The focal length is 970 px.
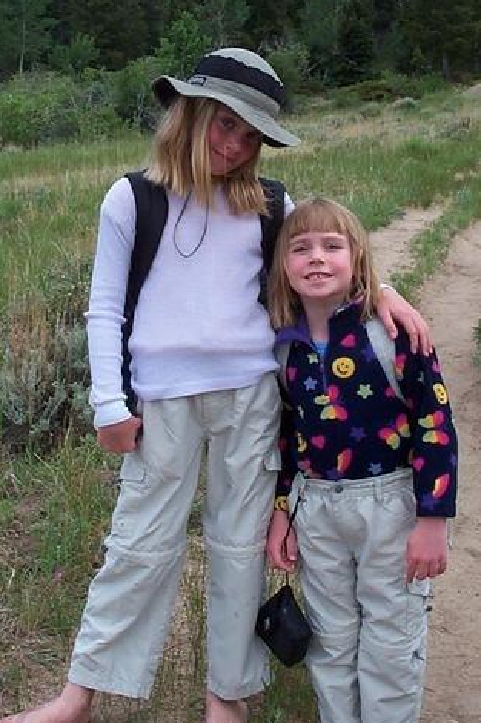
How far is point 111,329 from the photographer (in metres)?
2.51

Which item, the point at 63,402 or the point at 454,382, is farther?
the point at 454,382

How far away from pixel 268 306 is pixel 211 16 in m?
48.2

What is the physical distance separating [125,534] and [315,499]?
20.4 inches

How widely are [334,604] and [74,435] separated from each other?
2042mm

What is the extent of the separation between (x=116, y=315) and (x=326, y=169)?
10234 mm

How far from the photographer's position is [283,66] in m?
38.9

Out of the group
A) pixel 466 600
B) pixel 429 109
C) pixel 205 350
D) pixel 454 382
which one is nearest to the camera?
pixel 205 350

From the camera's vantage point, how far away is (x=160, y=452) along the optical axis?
2.57 metres

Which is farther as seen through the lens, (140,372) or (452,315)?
(452,315)

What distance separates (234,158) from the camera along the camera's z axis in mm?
2531

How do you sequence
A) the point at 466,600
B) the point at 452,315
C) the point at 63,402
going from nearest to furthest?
the point at 466,600 → the point at 63,402 → the point at 452,315

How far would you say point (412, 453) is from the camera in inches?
96.8

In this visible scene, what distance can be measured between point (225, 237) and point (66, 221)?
661 centimetres

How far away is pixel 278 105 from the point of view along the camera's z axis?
2599 millimetres

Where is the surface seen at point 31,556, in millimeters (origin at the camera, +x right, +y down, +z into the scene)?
(-746, 693, 3491)

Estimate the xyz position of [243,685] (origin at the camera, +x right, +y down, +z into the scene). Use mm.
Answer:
(7, 899, 2778)

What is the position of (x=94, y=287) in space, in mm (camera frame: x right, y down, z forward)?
(-383, -194, 2526)

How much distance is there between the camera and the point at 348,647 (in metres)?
2.66

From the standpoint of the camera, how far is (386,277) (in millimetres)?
7797

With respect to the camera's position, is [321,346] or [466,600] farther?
[466,600]

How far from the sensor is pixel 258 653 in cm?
280

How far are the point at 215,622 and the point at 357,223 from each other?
1172 millimetres
